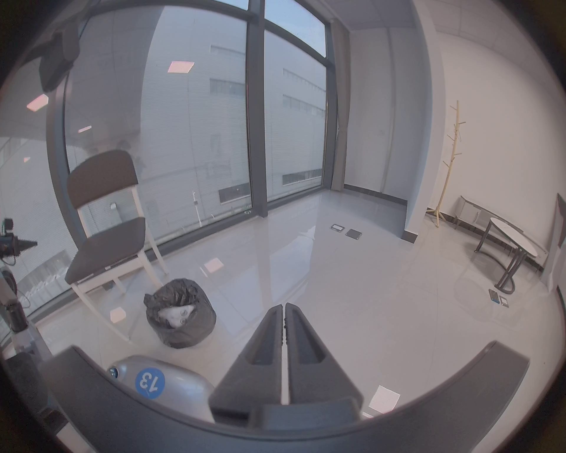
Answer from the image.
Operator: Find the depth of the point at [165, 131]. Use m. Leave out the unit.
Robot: 0.764
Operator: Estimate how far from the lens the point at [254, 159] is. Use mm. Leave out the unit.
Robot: 1274
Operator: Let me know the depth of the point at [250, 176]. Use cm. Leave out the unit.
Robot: 139.1
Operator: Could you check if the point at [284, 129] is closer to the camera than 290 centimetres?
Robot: yes
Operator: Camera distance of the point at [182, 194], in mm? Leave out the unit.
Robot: 1016
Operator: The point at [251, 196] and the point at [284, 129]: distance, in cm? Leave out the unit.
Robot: 81.6
